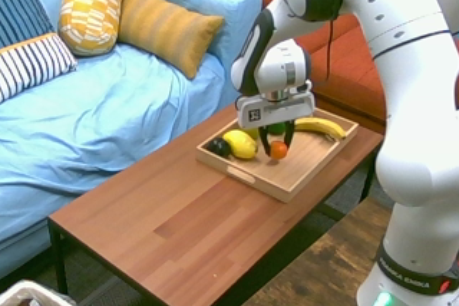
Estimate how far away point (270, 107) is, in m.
1.43
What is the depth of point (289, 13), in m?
1.09
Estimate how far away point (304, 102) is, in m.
1.44
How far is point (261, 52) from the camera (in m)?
1.17
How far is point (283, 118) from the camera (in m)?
1.45
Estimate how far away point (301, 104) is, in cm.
144.4
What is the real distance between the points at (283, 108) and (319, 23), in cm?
37.5
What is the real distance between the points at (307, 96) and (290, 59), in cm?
20.0
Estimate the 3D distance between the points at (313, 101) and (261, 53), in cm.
32.6
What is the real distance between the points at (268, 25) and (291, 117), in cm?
38.6
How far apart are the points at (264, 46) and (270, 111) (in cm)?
30.6
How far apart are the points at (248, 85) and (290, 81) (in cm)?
9.8
